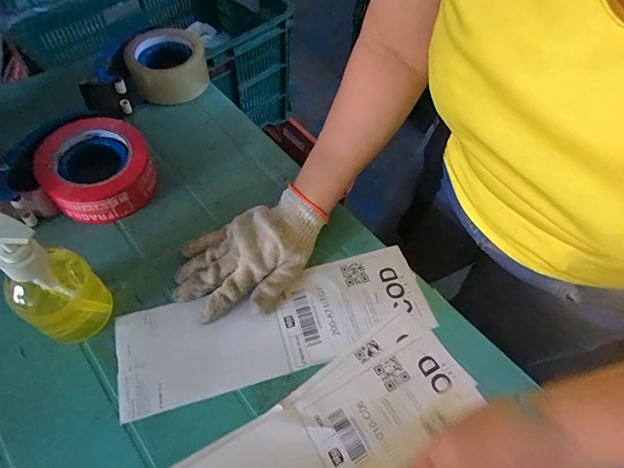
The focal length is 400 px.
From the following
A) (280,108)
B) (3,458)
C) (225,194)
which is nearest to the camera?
(3,458)

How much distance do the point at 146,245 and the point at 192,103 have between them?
0.23 meters

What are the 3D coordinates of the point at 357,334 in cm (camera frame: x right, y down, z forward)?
(4.5, 9.9, 39.8)

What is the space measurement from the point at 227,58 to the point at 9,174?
0.55 metres

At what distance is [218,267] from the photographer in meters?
0.41

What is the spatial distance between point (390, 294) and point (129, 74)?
1.372 feet

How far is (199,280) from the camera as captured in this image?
1.322 feet

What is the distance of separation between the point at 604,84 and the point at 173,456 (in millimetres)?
390

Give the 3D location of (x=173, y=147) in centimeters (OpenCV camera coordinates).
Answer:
(-17.5, -11.0, 51.3)

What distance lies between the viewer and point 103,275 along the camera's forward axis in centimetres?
41.0

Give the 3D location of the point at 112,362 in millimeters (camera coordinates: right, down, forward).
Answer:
(-183, 118, 371)

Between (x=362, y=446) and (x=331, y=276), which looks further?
(x=331, y=276)

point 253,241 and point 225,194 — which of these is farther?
point 225,194

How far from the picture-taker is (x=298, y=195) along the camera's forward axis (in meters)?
0.42

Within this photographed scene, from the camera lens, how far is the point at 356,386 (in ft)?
1.21

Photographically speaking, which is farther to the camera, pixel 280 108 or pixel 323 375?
pixel 280 108

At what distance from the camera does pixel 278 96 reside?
103.1cm

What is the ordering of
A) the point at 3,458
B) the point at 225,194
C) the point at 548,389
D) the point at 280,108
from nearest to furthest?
the point at 548,389, the point at 3,458, the point at 225,194, the point at 280,108

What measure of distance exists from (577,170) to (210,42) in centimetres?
105.8

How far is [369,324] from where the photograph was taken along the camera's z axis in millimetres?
404

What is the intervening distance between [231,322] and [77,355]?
0.14 metres

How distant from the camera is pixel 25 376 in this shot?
0.36 meters

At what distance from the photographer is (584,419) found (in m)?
0.23
